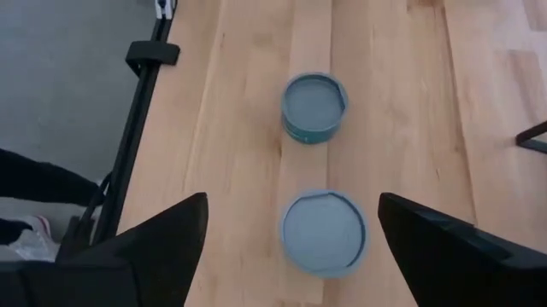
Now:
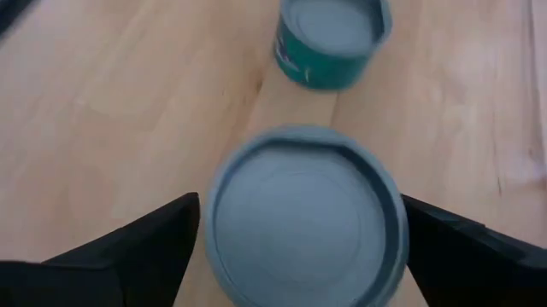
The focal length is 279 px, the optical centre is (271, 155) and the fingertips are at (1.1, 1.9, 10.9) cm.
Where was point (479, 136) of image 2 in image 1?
[421, 146]
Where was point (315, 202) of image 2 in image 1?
[326, 220]
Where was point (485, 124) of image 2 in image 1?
[423, 136]
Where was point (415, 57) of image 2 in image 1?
[372, 102]
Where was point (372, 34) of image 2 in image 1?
[338, 108]
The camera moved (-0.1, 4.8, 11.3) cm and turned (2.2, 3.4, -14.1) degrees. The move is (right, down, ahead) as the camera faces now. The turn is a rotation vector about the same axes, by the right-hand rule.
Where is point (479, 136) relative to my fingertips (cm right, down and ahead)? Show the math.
Same point in image 1: (421, 146)
Lens distortion: small
Corrected for the turn = (421, 146) rotated by (-2.2, -3.4, 14.1) degrees = (397, 191)
Parallax in x = 397 - 479 = -82 px
Pixels from centre = 397 - 271 = 126 px
Depth = (focal length · move right - pixels from centre · move ahead) / parallax = (279 · (-0.1) - 126 · 11.3) / (-82) = (-27.9 - 1423.8) / (-82) = -1451.7 / (-82) = 17.7 cm
Right of the camera ≈ 13.4 cm
Down from the camera ≈ -1.2 cm
Offset = (right, down, depth) - fingertips = (13.4, -1.2, 17.7) - (1.1, 1.9, 10.9) = (12.3, -3.1, 6.8) cm
Between the fingers? no
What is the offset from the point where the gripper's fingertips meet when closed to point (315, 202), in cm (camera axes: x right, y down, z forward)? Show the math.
Same point in image 1: (326, 220)
Lens distortion: small
Corrected for the turn = (326, 220) rotated by (-2.2, -3.4, 14.1) degrees = (291, 240)
Parallax in y = 240 - 202 = 38 px
Pixels from centre = 240 - 155 = 85 px
Depth = (focal length · move down - pixels from centre · move ahead) / parallax = (279 · 4.8 - 85 · 11.3) / 38 = (1339.2 - 960.5) / 38 = 378.7 / 38 = 10.0 cm
Right of the camera = (x - centre x) · depth / focal length = (315 - 271) · 10.0 / 279 = 1.6 cm
Down from the camera = (y - centre y) · depth / focal length = (202 - 155) · 10.0 / 279 = 1.7 cm
Offset = (right, down, depth) - fingertips = (1.6, 1.7, 10.0) - (1.1, 1.9, 10.9) = (0.5, -0.2, -0.9) cm
Between the fingers? yes
